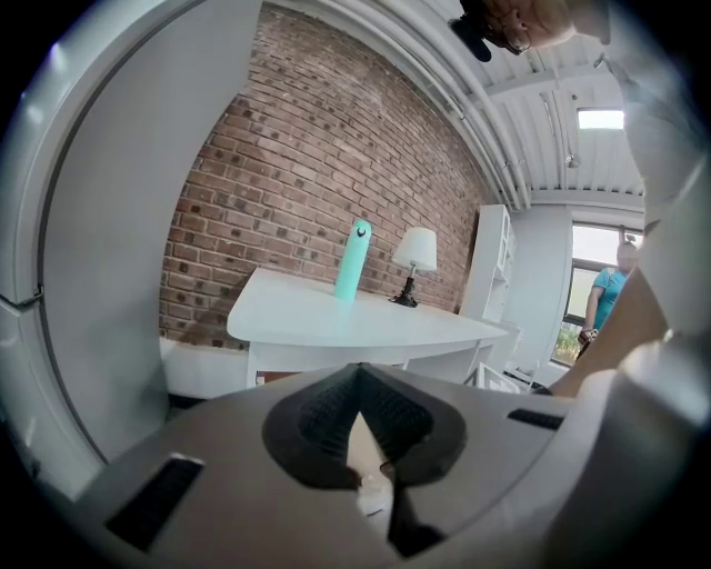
Please tell me the depth of the surface at x=284, y=150 as seen from the camera.

22.4 in

Please identify which of the surface at x=479, y=180 and the white desk near x=333, y=321 is nearest the camera.

The white desk near x=333, y=321

Give an estimate of the distance between the white desk near x=333, y=321 and the surface at x=346, y=173.

30.7 in

